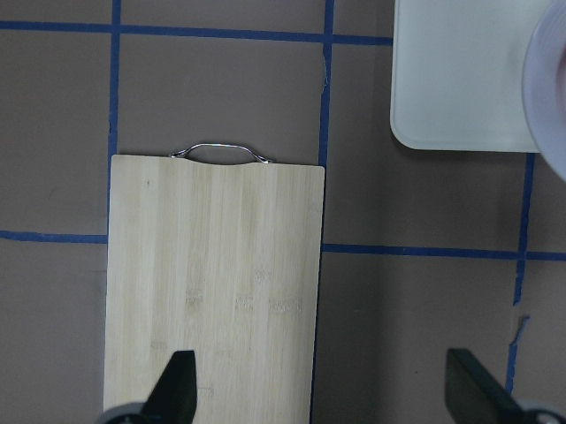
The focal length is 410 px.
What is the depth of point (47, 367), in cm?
49.0
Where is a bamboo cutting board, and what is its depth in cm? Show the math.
Position in the image: (212, 283)
Opposite edges: (107, 287), (316, 297)
Apparent size = sqrt((316 - 107)^2 + (297 - 287)^2) = 209 px
True size ≈ 24.3 cm
Depth = focal length * true size / apparent size = 410 * 24.3 / 209 = 47.7 cm
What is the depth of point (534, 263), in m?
0.481
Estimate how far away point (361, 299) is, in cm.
48.7
